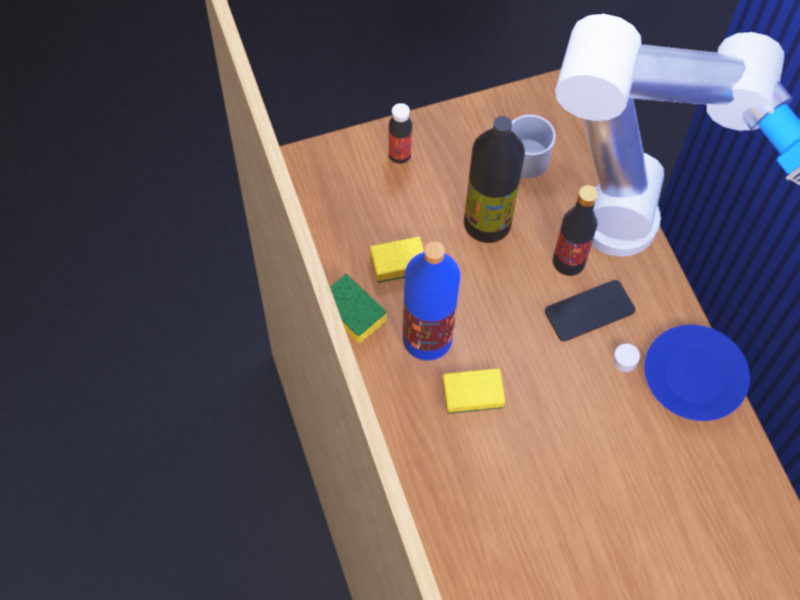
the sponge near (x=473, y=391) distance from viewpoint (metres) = 2.1
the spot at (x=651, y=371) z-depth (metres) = 2.1
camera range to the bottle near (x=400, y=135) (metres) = 2.2
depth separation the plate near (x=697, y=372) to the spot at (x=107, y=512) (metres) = 0.8
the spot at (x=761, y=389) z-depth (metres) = 2.8
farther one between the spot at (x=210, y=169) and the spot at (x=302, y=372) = spot at (x=210, y=169)
